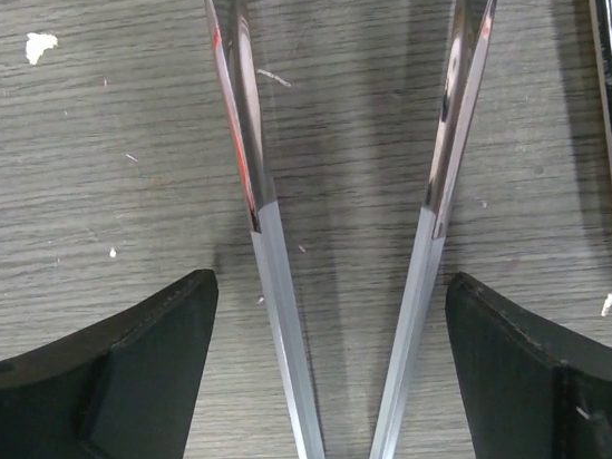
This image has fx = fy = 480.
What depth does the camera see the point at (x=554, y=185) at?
13.5 cm
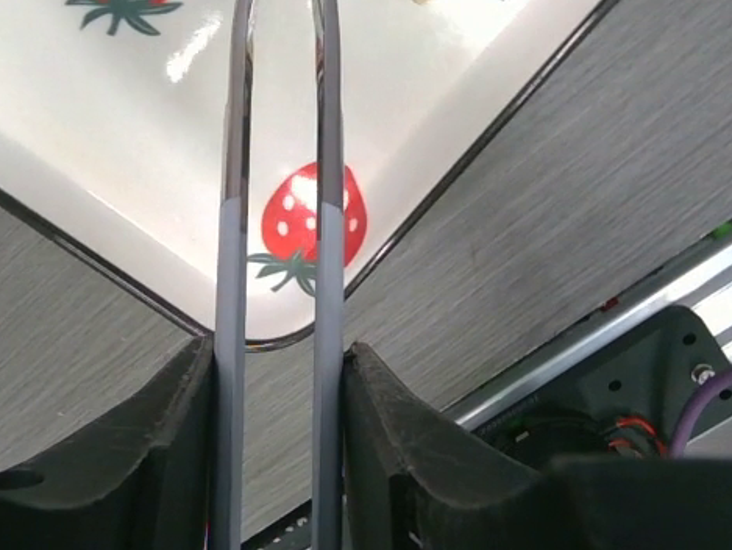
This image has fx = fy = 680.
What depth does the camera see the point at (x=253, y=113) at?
27.8 cm
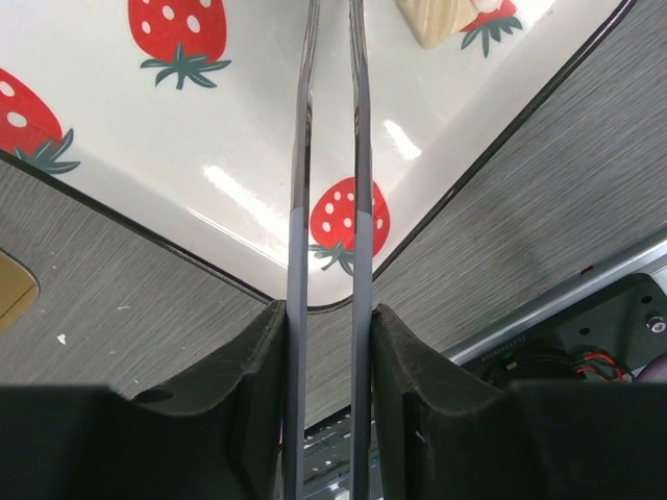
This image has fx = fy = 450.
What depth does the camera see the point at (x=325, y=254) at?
27.5 cm
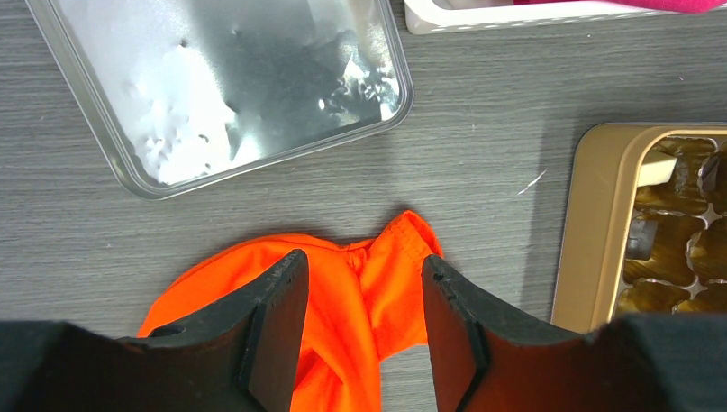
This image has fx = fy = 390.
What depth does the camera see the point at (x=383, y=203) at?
25.8 cm
